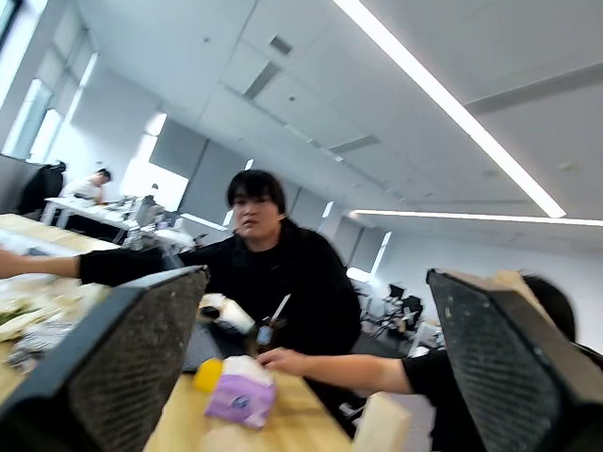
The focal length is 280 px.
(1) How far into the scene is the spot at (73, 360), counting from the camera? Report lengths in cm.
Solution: It's roughly 4.5 centimetres from the lens.
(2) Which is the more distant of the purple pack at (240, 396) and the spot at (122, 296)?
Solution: I think the purple pack at (240, 396).
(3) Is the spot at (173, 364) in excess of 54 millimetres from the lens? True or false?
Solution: true
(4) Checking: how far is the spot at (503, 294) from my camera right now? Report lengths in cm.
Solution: It's about 6.4 centimetres away.
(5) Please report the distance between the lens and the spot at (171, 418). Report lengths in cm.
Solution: That's 50.8 centimetres.
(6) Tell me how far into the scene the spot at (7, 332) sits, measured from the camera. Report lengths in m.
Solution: Close to 0.502 metres.
